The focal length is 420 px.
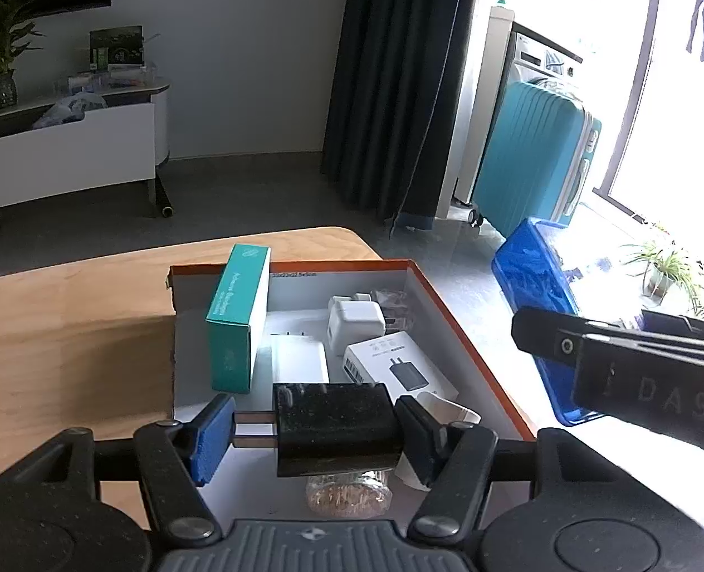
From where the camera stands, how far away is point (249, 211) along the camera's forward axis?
133.7cm

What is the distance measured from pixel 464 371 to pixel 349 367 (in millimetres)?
90

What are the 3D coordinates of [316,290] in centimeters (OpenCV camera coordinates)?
(-3.2, 0.4, 36.6)

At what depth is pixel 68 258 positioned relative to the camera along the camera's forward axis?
0.975 m

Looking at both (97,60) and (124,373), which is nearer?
(124,373)

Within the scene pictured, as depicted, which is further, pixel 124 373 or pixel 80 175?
pixel 80 175

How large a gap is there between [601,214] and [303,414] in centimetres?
265.0

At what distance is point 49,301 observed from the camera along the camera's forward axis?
0.322m

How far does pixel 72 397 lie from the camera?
0.246m

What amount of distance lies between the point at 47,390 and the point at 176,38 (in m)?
1.380

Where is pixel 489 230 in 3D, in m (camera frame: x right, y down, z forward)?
(0.543, -0.222, 1.566)

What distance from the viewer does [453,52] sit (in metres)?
1.070

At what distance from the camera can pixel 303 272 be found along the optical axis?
0.359 m

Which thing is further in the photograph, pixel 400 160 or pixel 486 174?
pixel 486 174

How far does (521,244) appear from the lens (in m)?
0.163

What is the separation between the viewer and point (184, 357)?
301 millimetres

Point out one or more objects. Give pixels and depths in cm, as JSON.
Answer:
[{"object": "black charger", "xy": [335, 428], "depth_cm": 12.6}, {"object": "bench", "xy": [29, 330], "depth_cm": 28.7}, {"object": "orange-rimmed box", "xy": [467, 348], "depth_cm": 31.5}, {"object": "teal carton", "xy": [238, 319], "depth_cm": 24.8}]

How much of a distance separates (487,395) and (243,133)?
1.518m
